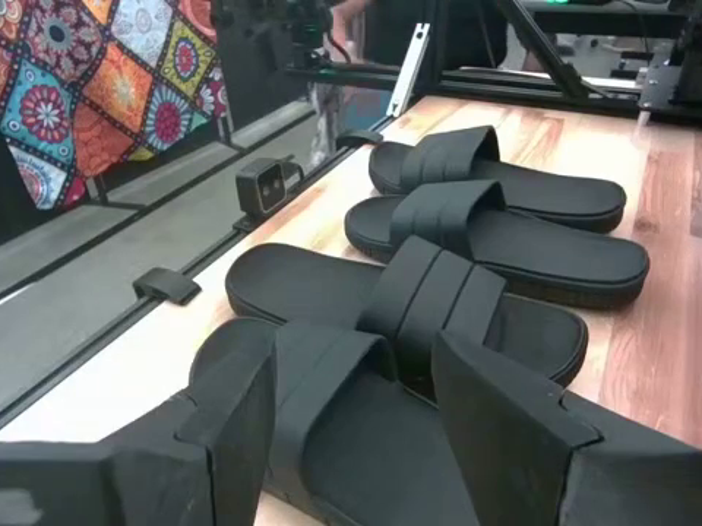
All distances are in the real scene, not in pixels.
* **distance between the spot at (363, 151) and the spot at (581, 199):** 0.27 m
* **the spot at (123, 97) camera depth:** 2.25 m
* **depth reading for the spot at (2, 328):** 1.58 m
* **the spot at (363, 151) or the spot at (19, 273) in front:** The spot at (363, 151)
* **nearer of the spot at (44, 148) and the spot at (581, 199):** The spot at (581, 199)
